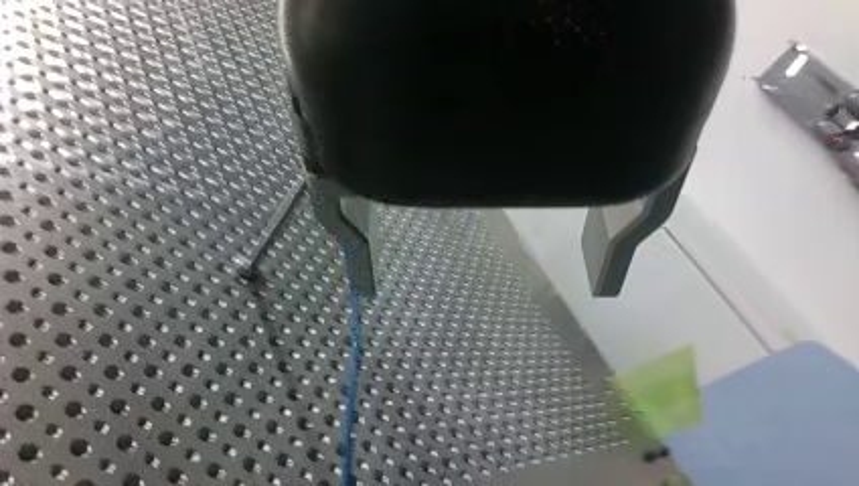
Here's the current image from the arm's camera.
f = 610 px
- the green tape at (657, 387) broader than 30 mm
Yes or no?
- yes
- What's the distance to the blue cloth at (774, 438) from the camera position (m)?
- 0.809 m
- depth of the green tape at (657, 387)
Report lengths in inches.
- 25.5 in
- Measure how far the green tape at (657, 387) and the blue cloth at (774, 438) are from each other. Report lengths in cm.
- 28.3 cm
